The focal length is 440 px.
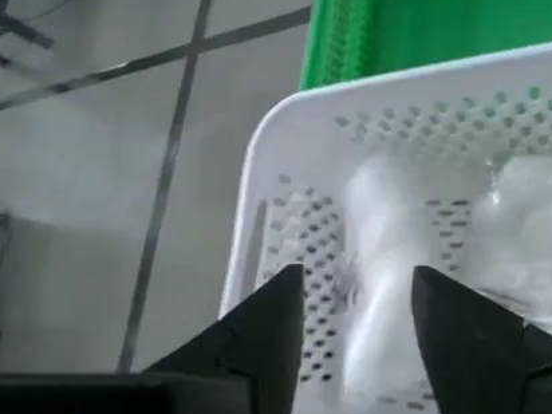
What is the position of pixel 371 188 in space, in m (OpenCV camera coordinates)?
(0.037, -0.007, 0.164)

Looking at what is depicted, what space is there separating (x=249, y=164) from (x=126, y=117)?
2.078 meters

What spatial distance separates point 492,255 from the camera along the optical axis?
0.138m

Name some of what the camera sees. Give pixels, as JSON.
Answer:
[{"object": "white perforated basket", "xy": [456, 119]}]

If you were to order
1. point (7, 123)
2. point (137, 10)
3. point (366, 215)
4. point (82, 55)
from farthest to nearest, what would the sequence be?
point (7, 123), point (82, 55), point (137, 10), point (366, 215)

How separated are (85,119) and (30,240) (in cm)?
67.3

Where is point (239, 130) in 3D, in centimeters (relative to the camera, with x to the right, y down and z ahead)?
(-12.6, -27.2, 158.4)

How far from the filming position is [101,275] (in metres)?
1.852

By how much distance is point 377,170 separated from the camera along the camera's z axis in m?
0.166

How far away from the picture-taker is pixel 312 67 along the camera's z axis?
0.221 metres

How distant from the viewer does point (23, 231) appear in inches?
94.73

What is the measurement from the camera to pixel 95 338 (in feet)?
5.737

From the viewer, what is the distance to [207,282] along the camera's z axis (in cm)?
146.2

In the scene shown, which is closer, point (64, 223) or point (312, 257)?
point (312, 257)

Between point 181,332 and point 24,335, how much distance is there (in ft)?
3.441

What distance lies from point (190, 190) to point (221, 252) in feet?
1.042

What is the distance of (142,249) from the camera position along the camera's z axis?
1730 mm

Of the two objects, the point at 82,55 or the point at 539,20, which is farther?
the point at 82,55
